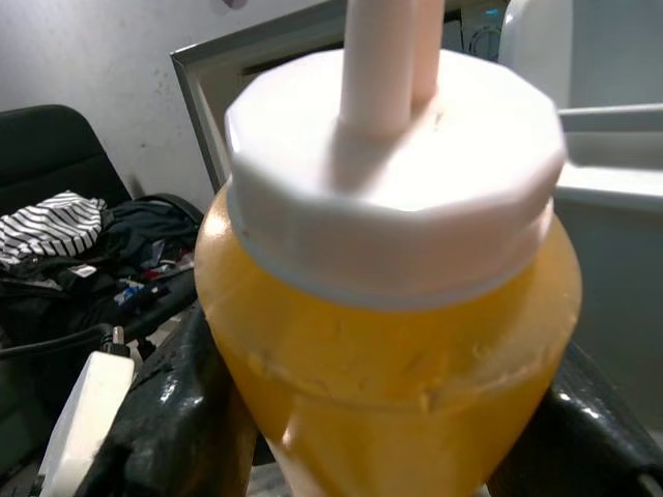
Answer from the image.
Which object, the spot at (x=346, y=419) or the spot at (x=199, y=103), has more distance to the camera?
It's the spot at (x=199, y=103).
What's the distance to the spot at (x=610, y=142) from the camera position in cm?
22.9 centimetres.
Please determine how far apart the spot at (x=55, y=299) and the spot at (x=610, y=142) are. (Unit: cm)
My estimate is 107.7 centimetres.
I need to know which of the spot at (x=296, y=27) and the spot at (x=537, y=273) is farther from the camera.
Farther: the spot at (x=296, y=27)
